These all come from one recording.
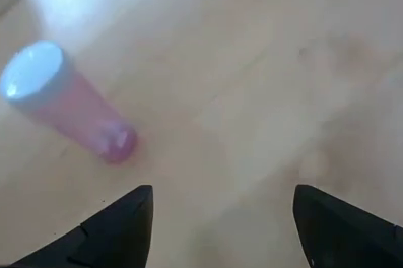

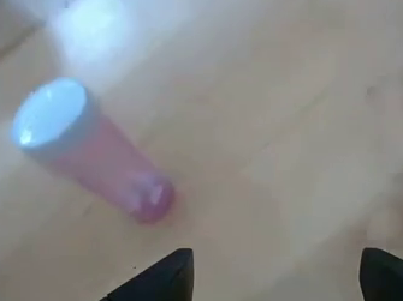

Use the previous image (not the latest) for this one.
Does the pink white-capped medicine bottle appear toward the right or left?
Left
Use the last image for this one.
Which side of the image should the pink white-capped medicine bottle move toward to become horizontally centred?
Right
